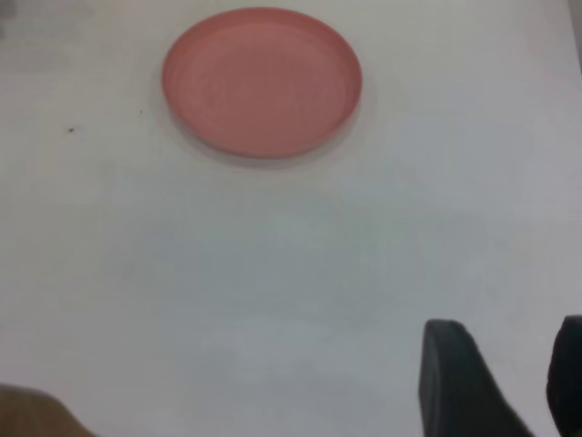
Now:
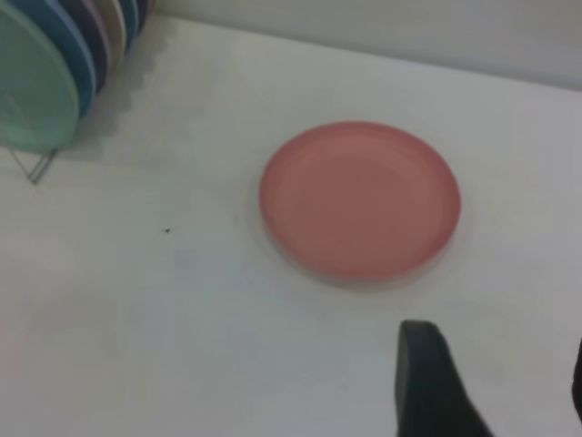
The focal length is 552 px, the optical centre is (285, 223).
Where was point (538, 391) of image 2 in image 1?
[441, 237]
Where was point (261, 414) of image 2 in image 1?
[185, 286]
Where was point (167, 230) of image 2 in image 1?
[71, 130]
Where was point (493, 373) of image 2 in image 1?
[400, 226]
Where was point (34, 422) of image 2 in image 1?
out of view
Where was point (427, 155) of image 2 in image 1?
[328, 39]
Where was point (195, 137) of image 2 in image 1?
[90, 37]
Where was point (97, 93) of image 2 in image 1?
out of view
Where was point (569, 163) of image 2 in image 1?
[460, 39]
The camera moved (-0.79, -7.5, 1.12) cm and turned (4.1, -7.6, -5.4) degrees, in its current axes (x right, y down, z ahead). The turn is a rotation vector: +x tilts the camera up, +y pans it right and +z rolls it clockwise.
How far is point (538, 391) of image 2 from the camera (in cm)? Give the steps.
Same point in image 1: (441, 237)
Lens distortion: small
Without the rotation = (441, 237) rotated by (-4.1, 7.6, 5.4) degrees = (521, 297)
Disparity in y = 297 - 391 = -94 px
Pixels from centre = 297 - 223 = 74 px
Depth = (focal length * move down - pixels from centre * move ahead) / disparity = (552 * (-7.5) - 74 * 1.12) / (-94) = (-4140 - 82.88) / (-94) = -4222.88 / (-94) = 44.9 cm
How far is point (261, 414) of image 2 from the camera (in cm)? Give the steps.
Same point in image 1: (185, 286)
Lens distortion: small
Without the rotation = (185, 286) rotated by (-4.1, 7.6, 5.4) degrees = (251, 319)
Disparity in y = 319 - 414 = -95 px
Pixels from centre = 319 - 223 = 96 px
Depth = (focal length * move down - pixels from centre * move ahead) / disparity = (552 * (-7.5) - 96 * 1.12) / (-95) = (-4140 - 107.52) / (-95) = -4247.52 / (-95) = 44.7 cm
